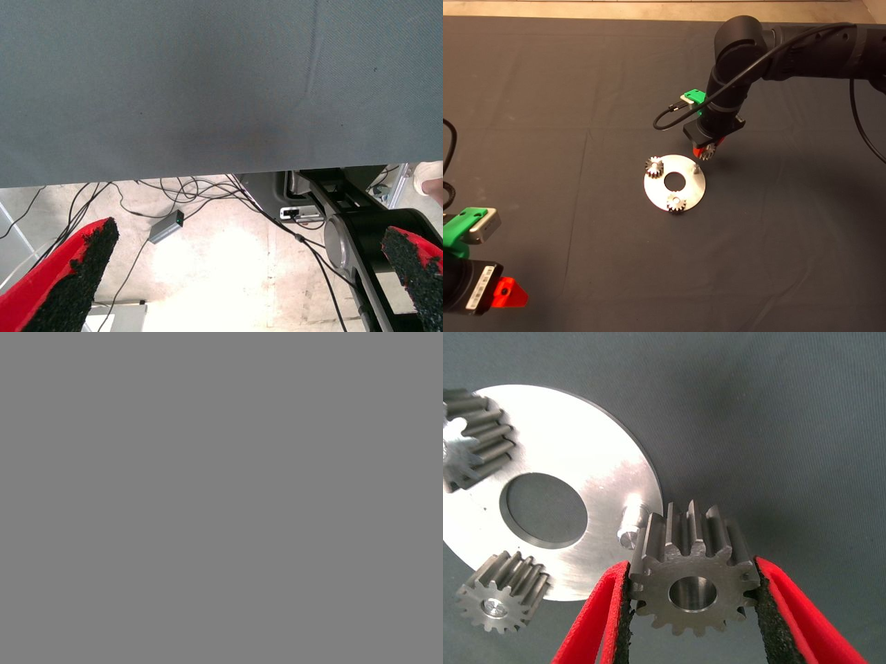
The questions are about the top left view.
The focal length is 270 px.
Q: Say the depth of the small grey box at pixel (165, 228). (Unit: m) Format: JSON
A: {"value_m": 1.404}
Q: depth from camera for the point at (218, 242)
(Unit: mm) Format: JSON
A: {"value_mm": 1569}
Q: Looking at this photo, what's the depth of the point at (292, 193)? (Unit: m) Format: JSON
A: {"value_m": 0.915}
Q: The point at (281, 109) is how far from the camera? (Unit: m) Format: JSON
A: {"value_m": 0.207}
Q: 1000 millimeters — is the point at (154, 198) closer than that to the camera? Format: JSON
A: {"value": false}
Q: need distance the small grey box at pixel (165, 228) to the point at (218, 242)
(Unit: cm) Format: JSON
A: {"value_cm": 34.6}
